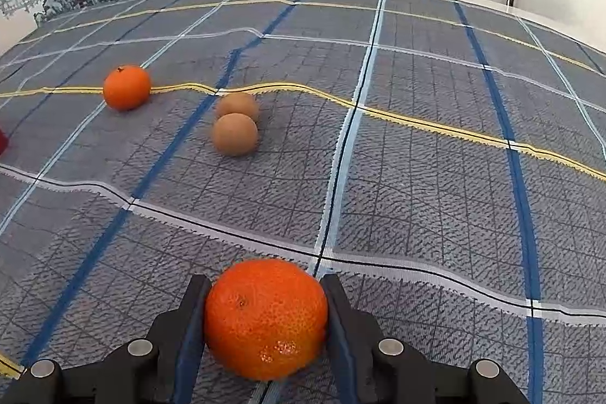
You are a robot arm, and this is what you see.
- On which side should I place a label so it stays clear of the grey-blue plaid cloth at (x=451, y=166), left or right?
= left
- If the photo is revealed on screen with a downward wipe, which of the smaller mandarin at (x=126, y=87) or the large orange mandarin at (x=266, y=320) shows up first?
= the smaller mandarin
- Imagine showing someone this image flipped left-to-right; which object would they see farther right, the smaller mandarin at (x=126, y=87) or the large orange mandarin at (x=266, y=320)?
= the smaller mandarin
- Suppose a radar at the camera lens pinged once. Would the echo off the smaller mandarin at (x=126, y=87) arrive after the echo off the large orange mandarin at (x=266, y=320)?
= yes
